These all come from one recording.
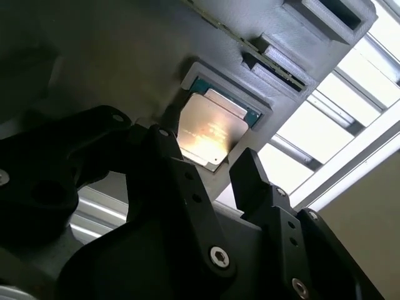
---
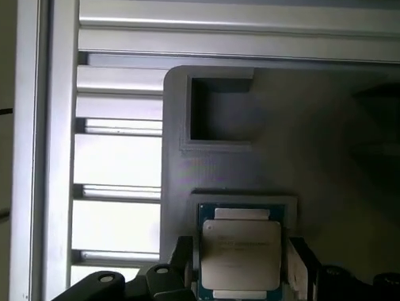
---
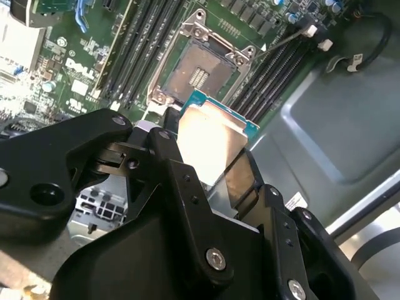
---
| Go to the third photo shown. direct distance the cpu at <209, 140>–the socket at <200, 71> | 11.6 cm. |
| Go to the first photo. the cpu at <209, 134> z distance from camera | 15.7 cm. |
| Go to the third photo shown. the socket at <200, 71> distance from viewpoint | 23.6 cm. |
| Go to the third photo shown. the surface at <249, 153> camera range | 14.8 cm. |
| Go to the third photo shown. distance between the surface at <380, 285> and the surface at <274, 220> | 26.9 cm. |
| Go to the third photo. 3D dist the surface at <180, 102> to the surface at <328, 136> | 13.8 cm. |
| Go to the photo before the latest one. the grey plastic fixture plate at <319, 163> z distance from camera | 17.5 cm. |
